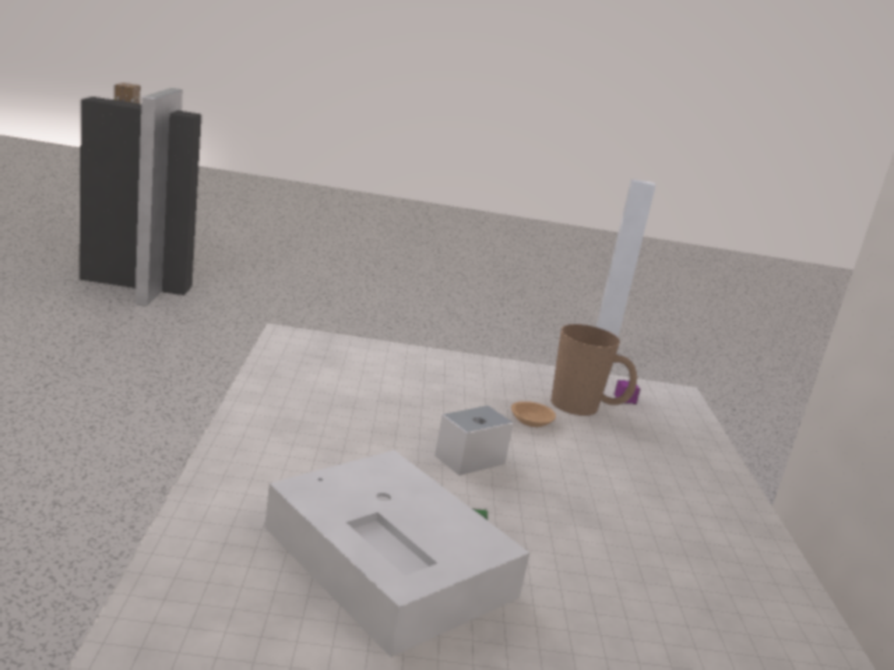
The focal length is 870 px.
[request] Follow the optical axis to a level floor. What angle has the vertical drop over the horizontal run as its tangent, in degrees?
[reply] 21
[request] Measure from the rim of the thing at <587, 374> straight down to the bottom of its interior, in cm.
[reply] 9.7
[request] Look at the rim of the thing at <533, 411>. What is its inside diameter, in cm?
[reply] 4.6
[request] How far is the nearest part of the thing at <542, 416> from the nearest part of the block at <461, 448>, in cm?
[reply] 7.8
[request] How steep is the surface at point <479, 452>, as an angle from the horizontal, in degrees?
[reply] 90
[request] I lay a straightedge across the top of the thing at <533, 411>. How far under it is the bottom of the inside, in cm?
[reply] 1.0
